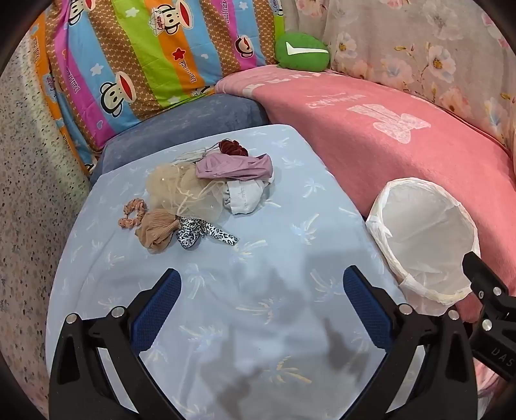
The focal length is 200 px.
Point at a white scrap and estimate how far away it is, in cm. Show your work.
Location: (245, 197)
Endpoints: (246, 181), (246, 214)
Span in pixels = 214 − 181 = 33 px
Physical span ≈ 5.0 cm
Depth = focal length × physical span / span in pixels = 200 × 5.0 / 33 = 30.3 cm
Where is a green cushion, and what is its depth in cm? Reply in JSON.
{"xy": [302, 52], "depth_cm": 91.5}
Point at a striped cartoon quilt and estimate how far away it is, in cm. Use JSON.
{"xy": [135, 65], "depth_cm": 58.8}
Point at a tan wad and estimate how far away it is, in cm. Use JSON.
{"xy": [158, 231], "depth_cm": 26.9}
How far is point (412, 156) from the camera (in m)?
0.330
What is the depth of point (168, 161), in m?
0.471
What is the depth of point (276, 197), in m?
0.338
